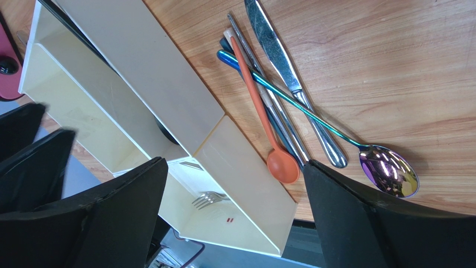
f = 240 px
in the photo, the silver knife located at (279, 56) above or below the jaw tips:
above
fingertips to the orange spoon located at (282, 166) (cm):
13.8
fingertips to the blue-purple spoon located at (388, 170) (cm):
14.3
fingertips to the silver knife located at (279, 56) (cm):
10.0
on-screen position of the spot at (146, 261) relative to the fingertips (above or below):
below
